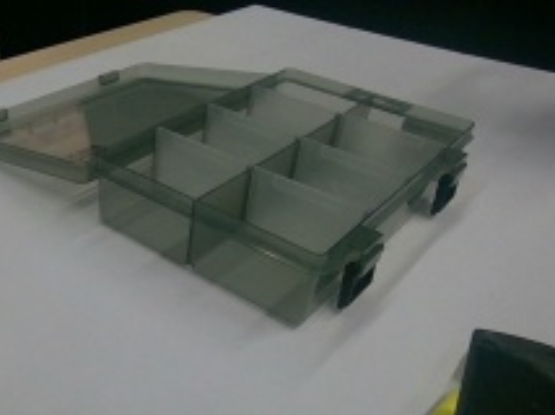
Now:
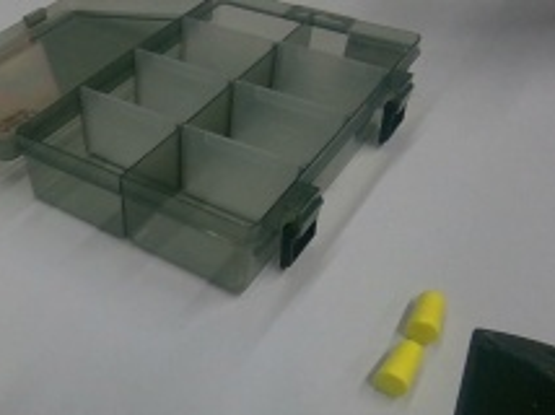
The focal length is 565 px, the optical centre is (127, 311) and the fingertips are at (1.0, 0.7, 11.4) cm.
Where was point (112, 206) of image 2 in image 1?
[180, 232]
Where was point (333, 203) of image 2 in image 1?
[388, 258]
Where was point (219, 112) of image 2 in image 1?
[283, 165]
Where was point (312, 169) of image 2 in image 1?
[376, 217]
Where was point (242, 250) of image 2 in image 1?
[307, 279]
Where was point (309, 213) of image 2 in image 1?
[372, 256]
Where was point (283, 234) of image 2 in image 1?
[346, 273]
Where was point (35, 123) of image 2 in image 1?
[113, 151]
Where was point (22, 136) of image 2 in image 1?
[101, 159]
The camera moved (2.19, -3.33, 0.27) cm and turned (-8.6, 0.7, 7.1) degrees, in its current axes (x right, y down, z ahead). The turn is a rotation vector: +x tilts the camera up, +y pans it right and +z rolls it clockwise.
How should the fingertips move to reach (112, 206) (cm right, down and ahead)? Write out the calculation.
Match in image 1: (180, 232)
Lens distortion: small
Without the rotation = (180, 232) rotated by (8.6, -0.7, -7.1) degrees = (159, 138)
Disparity in y = 138 - 206 = -68 px
Pixels from centre = 138 - 311 = -173 px
Depth = (focal length * move down - pixels from centre * move ahead) / disparity = (565 * (-3.33) - (-173) * 0.27) / (-68) = (-1881.45 - (-46.71)) / (-68) = -1834.74 / (-68) = 27.0 cm
Right of the camera = (x - centre x) * depth / focal length = (112 - 127) * 27.0 / 565 = -0.7 cm
Down from the camera = (y - centre y) * depth / focal length = (206 - 311) * 27.0 / 565 = -5.0 cm
Offset = (right, down, depth) - fingertips = (-0.7, -5.0, 27.0) - (1.0, 0.7, 11.4) = (-1.7, -5.7, 15.6) cm
If I closed now, would that point be between the fingertips? no
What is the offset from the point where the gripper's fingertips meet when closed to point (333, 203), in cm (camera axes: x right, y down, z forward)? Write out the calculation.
Match in image 1: (388, 258)
Lens distortion: small
Without the rotation = (388, 258) rotated by (8.6, -0.7, -7.1) degrees = (373, 139)
Disparity in y = 139 - 203 = -64 px
Pixels from centre = 139 - 311 = -172 px
Depth = (focal length * move down - pixels from centre * move ahead) / disparity = (565 * (-3.33) - (-172) * 0.27) / (-64) = (-1881.45 - (-46.44)) / (-64) = -1835.01 / (-64) = 28.7 cm
Right of the camera = (x - centre x) * depth / focal length = (333 - 127) * 28.7 / 565 = 10.5 cm
Down from the camera = (y - centre y) * depth / focal length = (203 - 311) * 28.7 / 565 = -5.5 cm
Offset = (right, down, depth) - fingertips = (10.5, -5.5, 28.7) - (1.0, 0.7, 11.4) = (9.5, -6.2, 17.3) cm
If I closed now, would that point be between the fingertips? no
